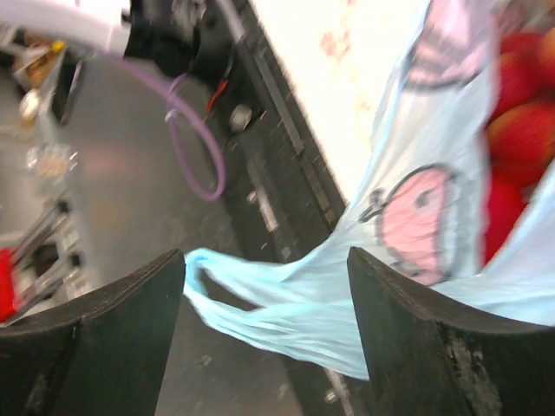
If you counted objects on each side of the photo's vertical midline, which side's count, right or left, would include the reddish fruit at (521, 136)?
(A) right
(B) left
(A) right
Which half of the photo, left or right, would you crop off to get rid of the reddish fruit at (521, 136)?
(A) right
(B) left
(A) right
